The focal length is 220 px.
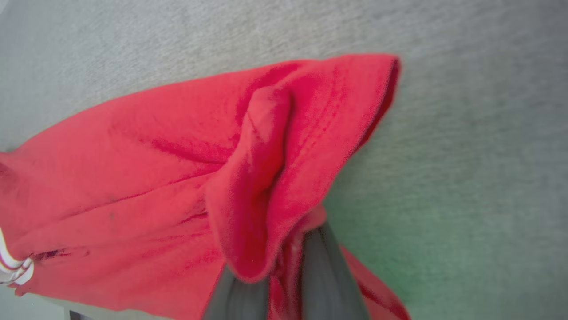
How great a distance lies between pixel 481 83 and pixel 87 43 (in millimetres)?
229

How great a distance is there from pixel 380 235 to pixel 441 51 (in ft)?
0.25

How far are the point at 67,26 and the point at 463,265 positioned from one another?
290mm

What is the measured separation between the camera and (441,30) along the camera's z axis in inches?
3.05

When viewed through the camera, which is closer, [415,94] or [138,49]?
[415,94]

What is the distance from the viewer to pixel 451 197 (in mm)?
82

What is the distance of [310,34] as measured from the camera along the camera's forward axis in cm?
9.3

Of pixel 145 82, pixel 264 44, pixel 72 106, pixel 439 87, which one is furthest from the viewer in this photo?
pixel 72 106

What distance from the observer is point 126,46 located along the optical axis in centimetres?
13.1

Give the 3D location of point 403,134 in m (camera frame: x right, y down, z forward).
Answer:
(0.048, -0.009, 0.085)

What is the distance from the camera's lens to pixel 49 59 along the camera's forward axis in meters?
0.17

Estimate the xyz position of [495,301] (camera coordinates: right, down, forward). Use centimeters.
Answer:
(8.4, 5.6, 8.0)

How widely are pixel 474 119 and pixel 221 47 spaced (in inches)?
4.42

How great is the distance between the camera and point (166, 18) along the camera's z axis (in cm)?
11.9

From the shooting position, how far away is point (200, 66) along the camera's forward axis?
0.365ft

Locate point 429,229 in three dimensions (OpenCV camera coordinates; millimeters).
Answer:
(59, 28, 86)

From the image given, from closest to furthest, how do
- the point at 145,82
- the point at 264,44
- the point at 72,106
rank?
the point at 264,44
the point at 145,82
the point at 72,106

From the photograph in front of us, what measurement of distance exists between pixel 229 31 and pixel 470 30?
10.0 centimetres

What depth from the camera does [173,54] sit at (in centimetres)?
11.7

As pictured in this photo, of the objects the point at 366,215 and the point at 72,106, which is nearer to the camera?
the point at 366,215

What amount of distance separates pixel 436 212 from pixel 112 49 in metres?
0.20

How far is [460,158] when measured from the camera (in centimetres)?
7.9

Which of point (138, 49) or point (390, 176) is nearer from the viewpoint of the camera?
point (390, 176)
